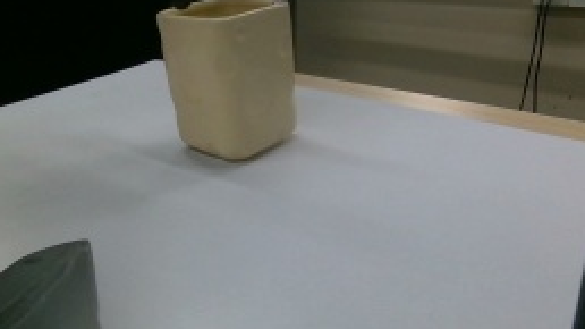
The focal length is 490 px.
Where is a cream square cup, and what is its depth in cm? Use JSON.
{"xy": [225, 37], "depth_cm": 33.3}
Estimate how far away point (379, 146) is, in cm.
39.5
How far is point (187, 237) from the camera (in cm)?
30.3
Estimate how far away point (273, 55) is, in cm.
36.6
